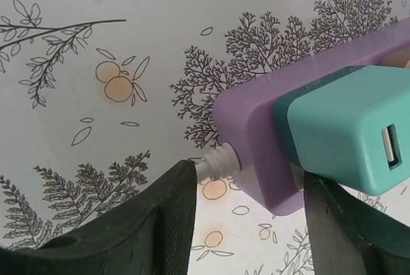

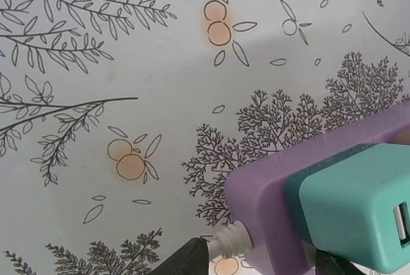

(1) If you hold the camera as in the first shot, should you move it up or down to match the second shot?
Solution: up
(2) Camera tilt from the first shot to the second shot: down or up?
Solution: up
